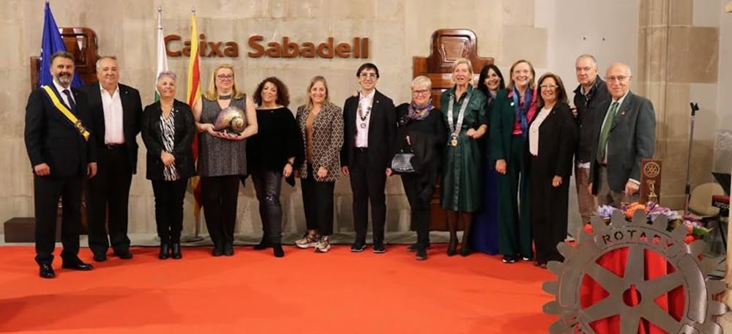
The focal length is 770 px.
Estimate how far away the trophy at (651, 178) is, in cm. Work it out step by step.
Edge pixels: (650, 158), (648, 201)
Actual size: about 22.4 cm
Size in pixels = sqrt((650 - 648)^2 + (201 - 158)^2) = 43 px
Depth = focal length * actual size / size in pixels = 770 * 22.4 / 43 = 401.1 cm
